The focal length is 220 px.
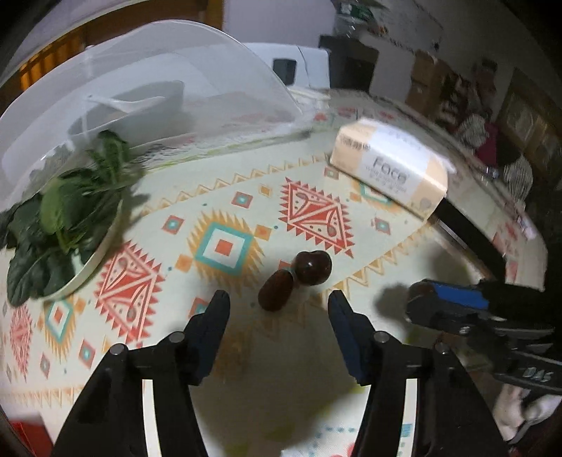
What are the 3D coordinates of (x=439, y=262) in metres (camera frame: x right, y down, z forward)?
(0.171, 0.025, 0.183)

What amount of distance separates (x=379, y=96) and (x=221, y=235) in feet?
2.411

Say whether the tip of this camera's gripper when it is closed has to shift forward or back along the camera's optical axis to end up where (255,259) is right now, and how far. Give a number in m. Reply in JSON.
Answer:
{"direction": "forward", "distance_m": 0.038}

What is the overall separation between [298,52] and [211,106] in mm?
665

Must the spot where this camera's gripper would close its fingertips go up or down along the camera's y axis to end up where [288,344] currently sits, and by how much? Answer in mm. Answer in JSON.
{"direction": "down", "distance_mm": 36}

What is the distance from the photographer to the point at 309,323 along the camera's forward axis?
14.2 cm

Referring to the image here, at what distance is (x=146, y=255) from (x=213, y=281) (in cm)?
6.7

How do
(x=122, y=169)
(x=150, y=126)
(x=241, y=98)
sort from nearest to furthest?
(x=122, y=169) < (x=150, y=126) < (x=241, y=98)

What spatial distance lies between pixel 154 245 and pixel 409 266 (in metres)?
0.233

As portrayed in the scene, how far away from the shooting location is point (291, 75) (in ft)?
1.236

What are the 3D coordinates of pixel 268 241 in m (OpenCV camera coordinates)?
(-0.009, 0.003, 0.180)

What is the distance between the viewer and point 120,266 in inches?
5.87

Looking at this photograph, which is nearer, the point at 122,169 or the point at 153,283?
the point at 153,283

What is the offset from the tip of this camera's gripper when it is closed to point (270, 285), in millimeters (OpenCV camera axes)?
(-6, -4, 8)

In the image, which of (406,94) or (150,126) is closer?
(150,126)

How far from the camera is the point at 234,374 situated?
116 millimetres

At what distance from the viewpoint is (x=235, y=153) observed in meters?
0.253

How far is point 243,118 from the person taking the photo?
0.801ft

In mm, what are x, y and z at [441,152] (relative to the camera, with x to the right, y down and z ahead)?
(375, -198, 366)

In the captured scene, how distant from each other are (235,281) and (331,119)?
34.8cm

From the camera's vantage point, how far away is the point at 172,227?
17.9cm

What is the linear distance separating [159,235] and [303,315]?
14.0cm

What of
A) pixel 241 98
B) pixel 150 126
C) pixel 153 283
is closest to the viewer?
pixel 153 283

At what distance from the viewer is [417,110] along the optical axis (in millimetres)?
1727

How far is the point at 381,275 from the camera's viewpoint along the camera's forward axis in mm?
170

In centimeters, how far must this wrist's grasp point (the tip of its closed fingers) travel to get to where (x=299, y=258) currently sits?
3.2

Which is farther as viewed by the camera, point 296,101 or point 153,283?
point 296,101
